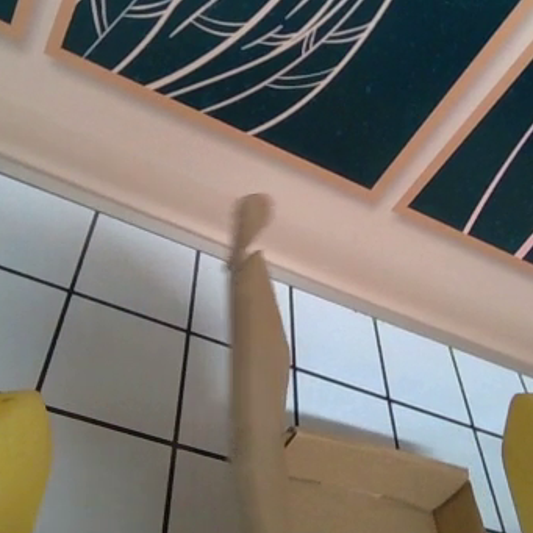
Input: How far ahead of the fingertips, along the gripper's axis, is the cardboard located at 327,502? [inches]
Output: 9.3 in along the approach axis.
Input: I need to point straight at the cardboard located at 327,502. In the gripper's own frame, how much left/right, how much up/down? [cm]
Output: Shift 4.1 cm to the right and 33.0 cm down.
